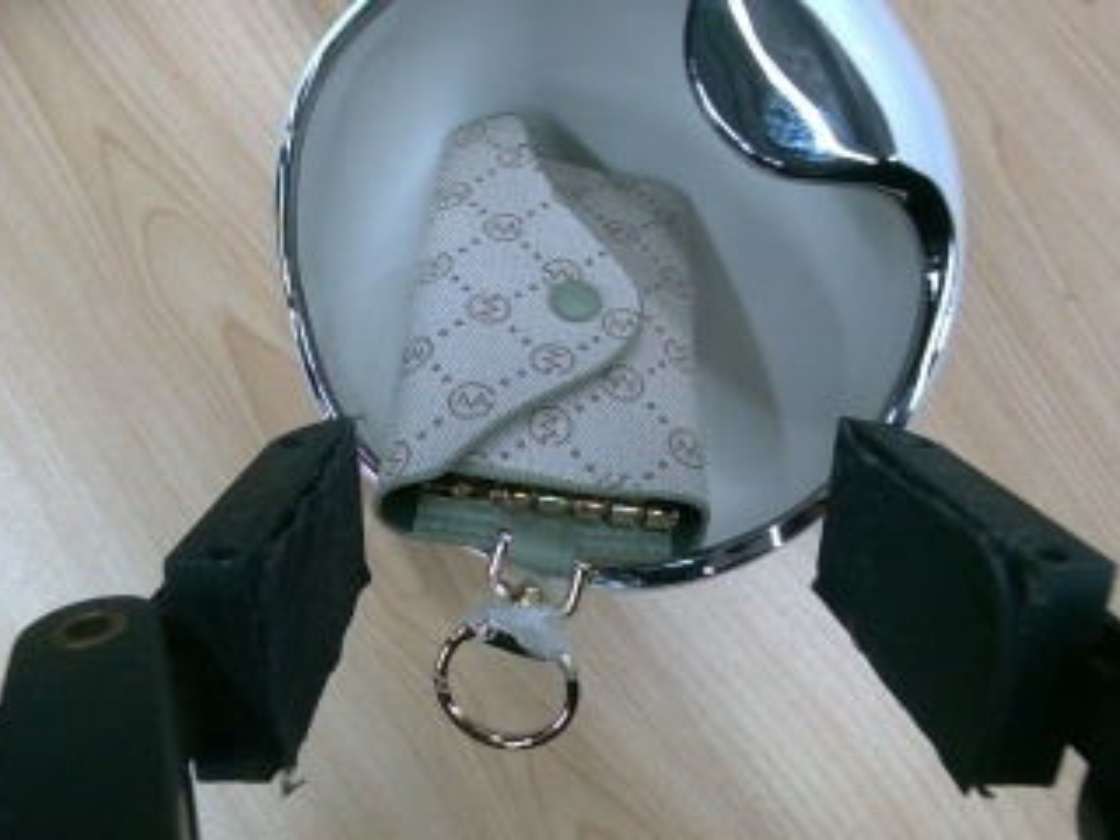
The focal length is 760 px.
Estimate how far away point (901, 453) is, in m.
0.08
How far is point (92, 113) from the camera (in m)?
0.23
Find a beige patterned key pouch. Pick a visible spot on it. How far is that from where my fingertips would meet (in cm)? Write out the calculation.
Where the fingertips would meet: pixel (587, 463), depth ≈ 11.2 cm
Beige patterned key pouch: pixel (547, 449), depth ≈ 14.1 cm
Ahead = object depth - fingertip depth = 14.1 - 11.2 = 2.9 cm
Right of the fingertips ≈ -0.5 cm
Down from the fingertips ≈ -0.1 cm
Straight-line distance = sqrt(ahead^2 + right^2 + down^2) = sqrt(2.9^2 + (-0.5)^2 + (-0.1)^2) = 2.9 cm
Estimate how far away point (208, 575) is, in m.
0.07
